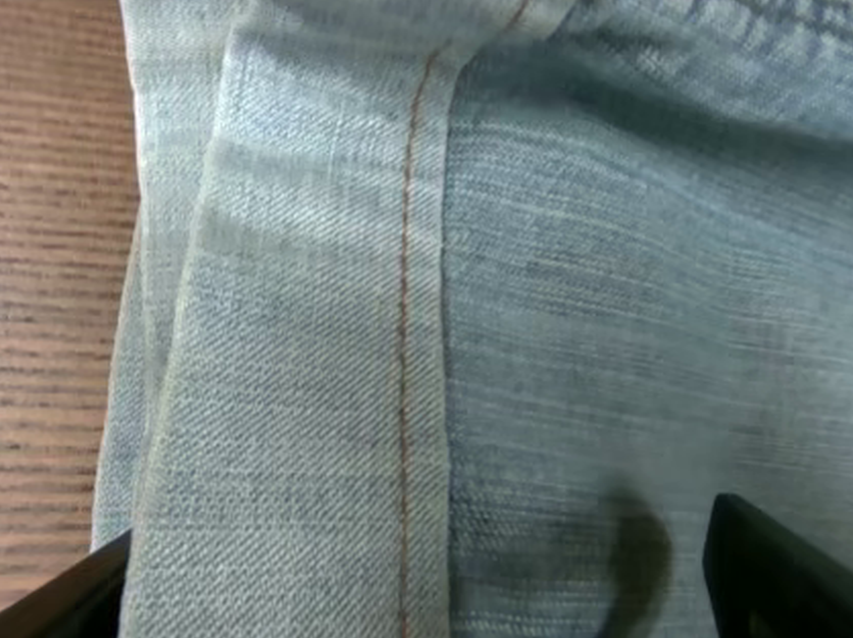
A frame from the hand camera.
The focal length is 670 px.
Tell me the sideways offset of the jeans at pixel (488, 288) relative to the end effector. 0.4 centimetres to the right
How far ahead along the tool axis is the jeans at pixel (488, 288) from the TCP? approximately 2.6 centimetres
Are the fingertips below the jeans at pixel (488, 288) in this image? yes
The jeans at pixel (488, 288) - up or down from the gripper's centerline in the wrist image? up
